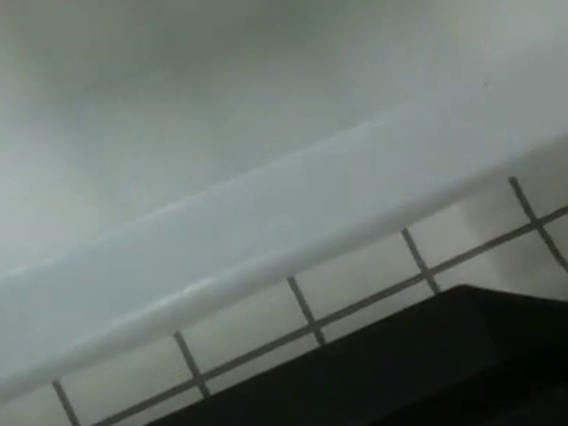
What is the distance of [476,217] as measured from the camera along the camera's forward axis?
1.386 feet

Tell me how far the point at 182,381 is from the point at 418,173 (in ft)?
0.469

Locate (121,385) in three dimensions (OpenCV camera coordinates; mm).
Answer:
(-47, 51, 376)

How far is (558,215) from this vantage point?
0.428 metres

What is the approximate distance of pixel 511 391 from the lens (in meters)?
0.396

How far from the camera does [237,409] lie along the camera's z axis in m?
0.354

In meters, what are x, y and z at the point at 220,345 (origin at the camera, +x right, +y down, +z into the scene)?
(-0.019, 0.040, 0.388)

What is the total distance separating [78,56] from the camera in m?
0.409

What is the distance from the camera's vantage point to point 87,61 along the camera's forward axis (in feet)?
1.342

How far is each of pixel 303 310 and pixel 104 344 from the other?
0.536ft

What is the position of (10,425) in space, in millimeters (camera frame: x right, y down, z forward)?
(-79, 61, 365)

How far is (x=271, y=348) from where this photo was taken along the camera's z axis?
39.2 cm

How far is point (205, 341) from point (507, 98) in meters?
0.147

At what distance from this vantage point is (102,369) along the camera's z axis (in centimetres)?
37.7

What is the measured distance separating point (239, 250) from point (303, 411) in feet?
0.391

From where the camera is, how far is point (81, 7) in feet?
1.361
